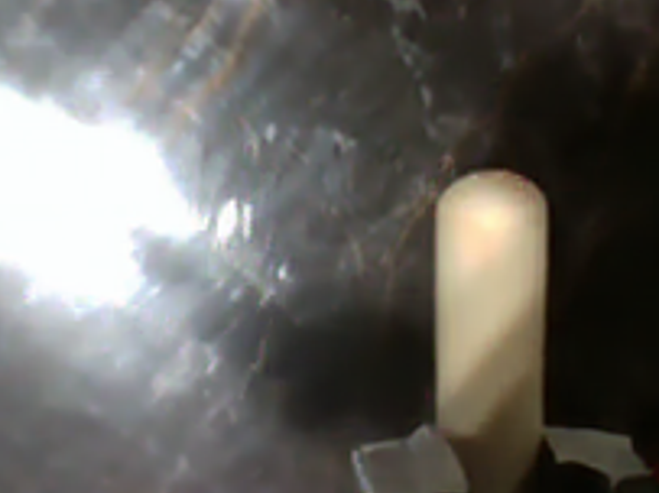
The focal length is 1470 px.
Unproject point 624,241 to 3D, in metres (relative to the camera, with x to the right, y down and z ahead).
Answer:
(0.074, -0.001, 0.378)

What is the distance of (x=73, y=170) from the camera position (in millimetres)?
371

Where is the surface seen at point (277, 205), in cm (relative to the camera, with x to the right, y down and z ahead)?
(-1.3, -1.0, 37.4)

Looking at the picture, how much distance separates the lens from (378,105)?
37.3 cm

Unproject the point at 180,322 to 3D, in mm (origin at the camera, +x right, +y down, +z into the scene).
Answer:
(-38, 19, 374)

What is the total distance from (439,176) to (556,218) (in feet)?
0.103

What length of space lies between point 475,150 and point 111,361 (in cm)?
10.7

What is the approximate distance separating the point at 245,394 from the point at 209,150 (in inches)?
2.47

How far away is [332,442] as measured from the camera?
1.240 ft

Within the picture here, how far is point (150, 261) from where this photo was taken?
37.3 cm

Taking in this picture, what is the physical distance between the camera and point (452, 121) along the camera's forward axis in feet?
1.226

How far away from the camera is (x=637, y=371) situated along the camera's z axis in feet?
1.246

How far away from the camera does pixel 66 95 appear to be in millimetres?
370

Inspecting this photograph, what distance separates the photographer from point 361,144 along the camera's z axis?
14.70 inches

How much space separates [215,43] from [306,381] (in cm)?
8.9

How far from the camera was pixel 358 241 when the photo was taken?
0.375 metres
